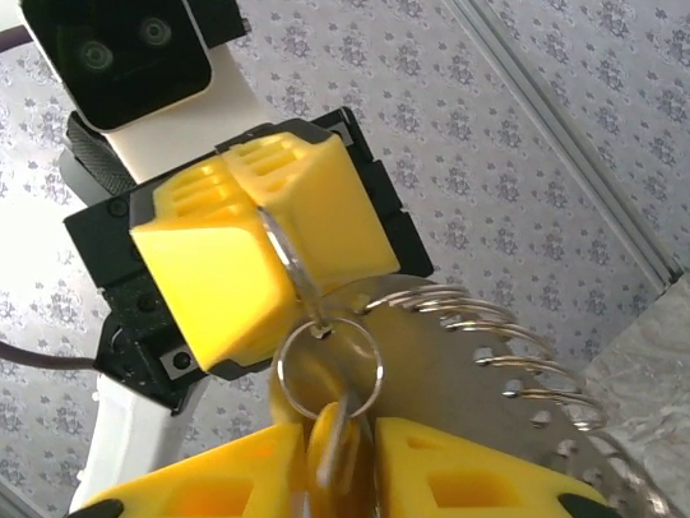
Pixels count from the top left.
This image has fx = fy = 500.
Prompt: Point (x=126, y=486) — depth?
Response: The depth is 6.8cm.

Prompt: If you measured from the camera, how much farther would point (x=110, y=120) be than the yellow-headed key at pixel (x=332, y=462)?
Response: That's about 6.7cm.

Prompt: farther from camera: point (x=549, y=414) than point (x=656, y=283)? (Y/N)
Response: N.

